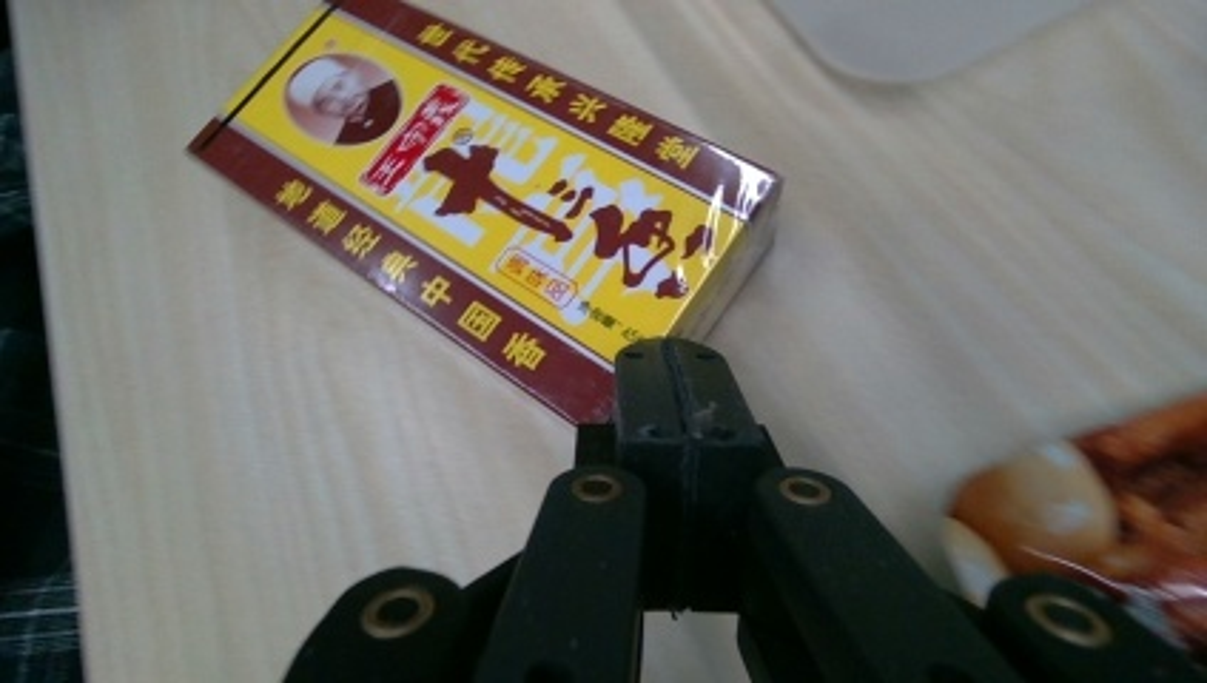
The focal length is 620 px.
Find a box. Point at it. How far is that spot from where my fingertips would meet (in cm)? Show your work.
Where the fingertips would meet: pixel (651, 389), depth ~ 11.2 cm
Box: pixel (547, 220), depth ~ 14.4 cm
Ahead = object depth - fingertip depth = 14.4 - 11.2 = 3.2 cm
Right of the fingertips ~ -2.1 cm
Down from the fingertips ~ -3.7 cm
Straight-line distance = sqrt(ahead**2 + right**2 + down**2) = sqrt(3.2**2 + (-2.1)**2 + (-3.7)**2) = 5.3 cm
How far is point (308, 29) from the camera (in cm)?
18.1
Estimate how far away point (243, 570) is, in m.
0.132
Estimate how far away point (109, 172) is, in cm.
17.9
